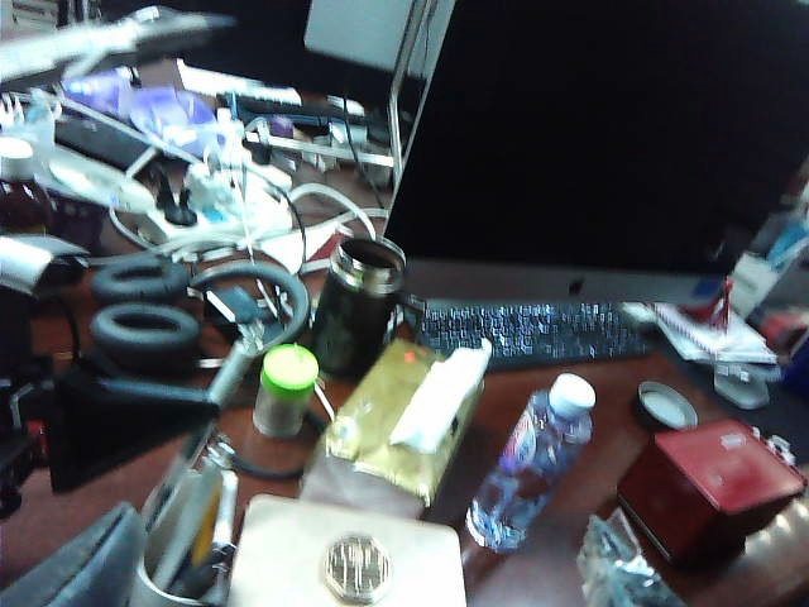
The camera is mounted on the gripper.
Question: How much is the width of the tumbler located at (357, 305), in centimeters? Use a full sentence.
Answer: To grasp the tumbler located at (357, 305), the gripper must open about 8.0 cm.

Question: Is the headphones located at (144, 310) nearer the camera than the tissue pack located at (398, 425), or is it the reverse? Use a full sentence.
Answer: Looking at the headphones located at (144, 310) and the tissue pack located at (398, 425), the camera sits closer to the tissue pack.

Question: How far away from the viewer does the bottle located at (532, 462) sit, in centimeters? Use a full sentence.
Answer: Seen from the camera, the bottle located at (532, 462) lies at a depth of 48.0 cm.

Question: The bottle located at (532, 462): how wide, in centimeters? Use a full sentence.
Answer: The estimated width of the bottle located at (532, 462) is 5.3 cm.

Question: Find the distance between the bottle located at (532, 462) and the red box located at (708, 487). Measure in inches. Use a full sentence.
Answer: In the real scene, the bottle located at (532, 462) and the red box located at (708, 487) are separated by 7.9 in, point to point.

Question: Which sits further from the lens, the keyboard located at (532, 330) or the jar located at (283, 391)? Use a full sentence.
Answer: As for the jar located at (283, 391) and the keyboard located at (532, 330), the farther away is the keyboard.

